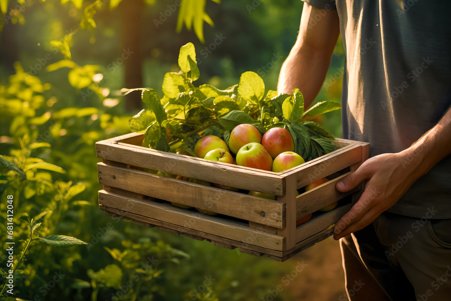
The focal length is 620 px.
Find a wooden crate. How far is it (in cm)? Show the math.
Pixel: (231, 207)
Opposite edges: (100, 182), (351, 205)
Apparent size = sqrt((351 - 100)^2 + (205 - 182)^2) = 252 px
Physical size: about 52.3 cm
Depth = focal length * physical size / apparent size = 620 * 52.3 / 252 = 128.7 cm
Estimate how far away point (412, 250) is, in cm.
140.1
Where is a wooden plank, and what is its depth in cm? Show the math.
Pixel: (193, 167)
Opposite edges: (95, 145), (282, 186)
Apparent size = sqrt((282 - 95)^2 + (186 - 145)^2) = 191 px
Physical size: about 39.5 cm
Depth = focal length * physical size / apparent size = 620 * 39.5 / 191 = 128.2 cm
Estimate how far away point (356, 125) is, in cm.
150.5
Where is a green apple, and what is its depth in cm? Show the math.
Pixel: (287, 161)
Opposite edges: (272, 166), (301, 157)
Apparent size = sqrt((301 - 272)^2 + (166 - 157)^2) = 30 px
Physical size: about 6.4 cm
Depth = focal length * physical size / apparent size = 620 * 6.4 / 30 = 132.3 cm
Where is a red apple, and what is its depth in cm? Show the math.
Pixel: (209, 145)
Opposite edges: (194, 149), (225, 142)
Apparent size = sqrt((225 - 194)^2 + (149 - 142)^2) = 32 px
Physical size: about 7.0 cm
Depth = focal length * physical size / apparent size = 620 * 7.0 / 32 = 135.6 cm
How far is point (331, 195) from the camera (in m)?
1.314
